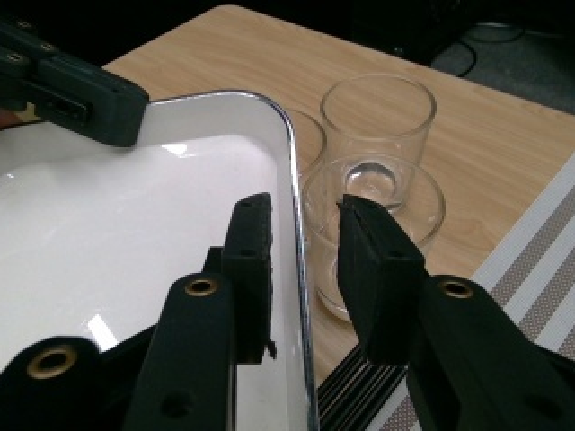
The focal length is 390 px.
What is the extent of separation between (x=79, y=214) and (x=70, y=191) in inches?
0.54

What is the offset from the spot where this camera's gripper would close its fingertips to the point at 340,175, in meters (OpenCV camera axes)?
(0.026, -0.031, 0.121)

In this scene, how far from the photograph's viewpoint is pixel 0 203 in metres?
0.174

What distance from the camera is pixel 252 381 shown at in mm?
112

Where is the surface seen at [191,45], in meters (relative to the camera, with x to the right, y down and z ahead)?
(-0.130, -0.228, 0.519)

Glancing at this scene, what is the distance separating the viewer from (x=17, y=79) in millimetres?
137

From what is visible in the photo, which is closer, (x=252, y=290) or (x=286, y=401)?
(x=252, y=290)

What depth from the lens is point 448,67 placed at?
1.509m

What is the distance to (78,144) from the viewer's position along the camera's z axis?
0.177 m

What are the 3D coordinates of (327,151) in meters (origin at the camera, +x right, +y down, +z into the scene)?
(0.026, -0.041, 0.254)

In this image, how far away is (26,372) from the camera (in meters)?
0.052

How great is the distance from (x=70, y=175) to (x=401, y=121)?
0.222 m

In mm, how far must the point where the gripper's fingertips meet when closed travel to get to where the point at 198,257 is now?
58

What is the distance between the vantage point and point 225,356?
0.054 m

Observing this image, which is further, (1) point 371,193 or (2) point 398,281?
(1) point 371,193

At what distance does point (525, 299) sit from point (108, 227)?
24.6cm

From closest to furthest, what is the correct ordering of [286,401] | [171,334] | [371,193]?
[171,334]
[286,401]
[371,193]

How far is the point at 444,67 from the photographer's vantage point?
1.507m

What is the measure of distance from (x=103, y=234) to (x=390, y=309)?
0.132 m

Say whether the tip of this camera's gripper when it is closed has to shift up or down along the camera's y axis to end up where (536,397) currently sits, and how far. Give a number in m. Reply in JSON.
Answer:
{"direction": "down", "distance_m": 0.017}

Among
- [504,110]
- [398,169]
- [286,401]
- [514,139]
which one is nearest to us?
[286,401]

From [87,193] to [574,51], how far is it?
1.848 m

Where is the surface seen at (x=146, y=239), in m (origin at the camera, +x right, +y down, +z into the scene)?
(-0.059, 0.010, 0.161)

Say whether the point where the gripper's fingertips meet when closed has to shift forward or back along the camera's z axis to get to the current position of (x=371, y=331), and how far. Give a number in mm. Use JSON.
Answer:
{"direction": "back", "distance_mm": 32}

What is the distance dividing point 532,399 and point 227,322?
0.042 metres

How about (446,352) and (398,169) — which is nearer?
(446,352)

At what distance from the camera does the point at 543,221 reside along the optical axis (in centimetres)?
28.4
